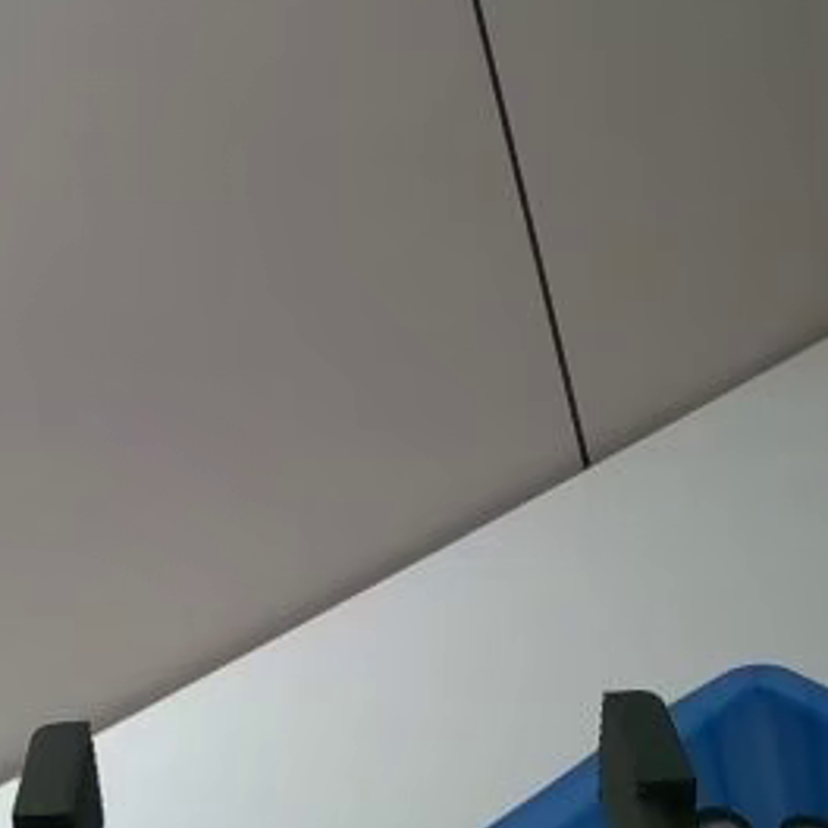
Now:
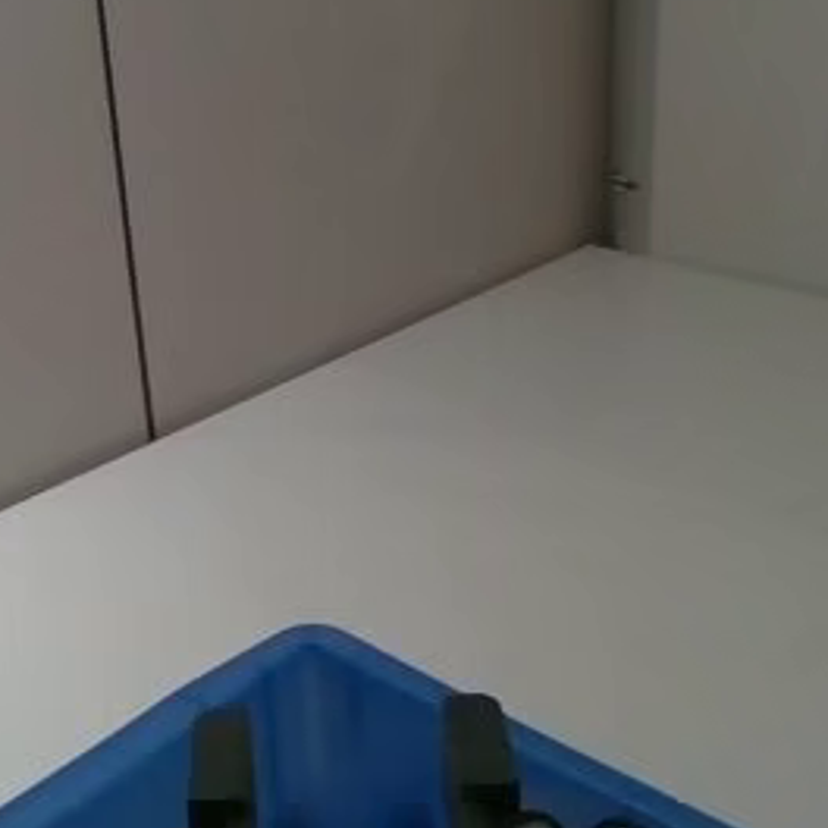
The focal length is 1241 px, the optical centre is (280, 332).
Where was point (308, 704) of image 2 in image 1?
[764, 749]
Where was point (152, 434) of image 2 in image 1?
[585, 459]
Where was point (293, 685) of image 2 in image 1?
[743, 730]
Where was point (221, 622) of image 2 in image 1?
[669, 655]
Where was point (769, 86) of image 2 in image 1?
out of view
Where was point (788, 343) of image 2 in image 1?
out of view
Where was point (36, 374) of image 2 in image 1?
[459, 409]
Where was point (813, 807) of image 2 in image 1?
out of view
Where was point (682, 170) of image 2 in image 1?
out of view
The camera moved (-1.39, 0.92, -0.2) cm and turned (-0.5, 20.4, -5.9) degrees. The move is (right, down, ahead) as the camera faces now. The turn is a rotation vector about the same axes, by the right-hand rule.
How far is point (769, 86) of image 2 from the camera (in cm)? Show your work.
Match in image 1: out of view, so can't triangulate
Estimated depth: about 79.3 cm
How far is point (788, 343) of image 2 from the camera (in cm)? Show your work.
Match in image 1: out of view, so can't triangulate
Estimated depth: about 75.1 cm
